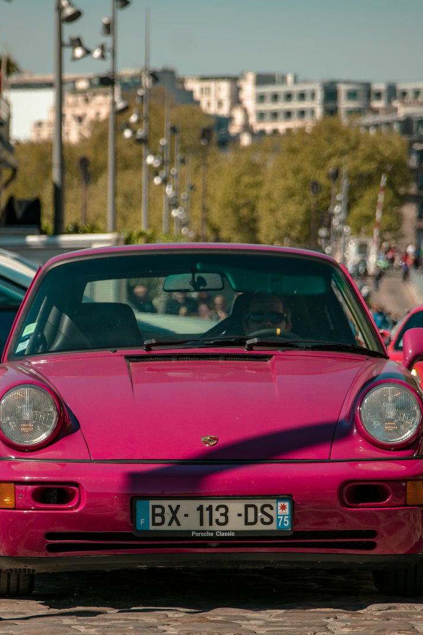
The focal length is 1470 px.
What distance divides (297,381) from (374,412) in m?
0.34

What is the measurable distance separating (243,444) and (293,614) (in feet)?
2.27

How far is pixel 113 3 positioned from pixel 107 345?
3924cm

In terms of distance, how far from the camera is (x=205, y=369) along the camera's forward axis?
5.82 meters

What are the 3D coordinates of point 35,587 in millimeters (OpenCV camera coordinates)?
(-745, 1147, 6209)

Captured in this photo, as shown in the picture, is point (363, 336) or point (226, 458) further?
point (363, 336)

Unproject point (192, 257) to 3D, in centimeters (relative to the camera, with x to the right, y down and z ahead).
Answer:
(-9, -27, 658)

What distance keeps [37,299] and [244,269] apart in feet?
3.04

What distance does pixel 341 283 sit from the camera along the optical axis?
6588 millimetres

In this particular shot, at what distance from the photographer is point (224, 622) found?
5.36 meters

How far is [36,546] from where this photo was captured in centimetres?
543

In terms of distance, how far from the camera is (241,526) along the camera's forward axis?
536 centimetres

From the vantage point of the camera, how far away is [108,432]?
17.8ft

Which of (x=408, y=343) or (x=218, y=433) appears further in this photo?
(x=408, y=343)

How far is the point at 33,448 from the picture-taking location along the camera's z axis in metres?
5.44

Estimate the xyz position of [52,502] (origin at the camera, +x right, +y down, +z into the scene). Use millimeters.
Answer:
(-587, 684, 5407)

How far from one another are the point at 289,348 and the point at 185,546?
111 cm

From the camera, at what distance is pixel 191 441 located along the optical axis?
5.40 m

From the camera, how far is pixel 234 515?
534 centimetres

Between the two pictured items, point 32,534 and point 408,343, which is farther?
point 408,343

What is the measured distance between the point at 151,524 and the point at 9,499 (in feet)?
1.80
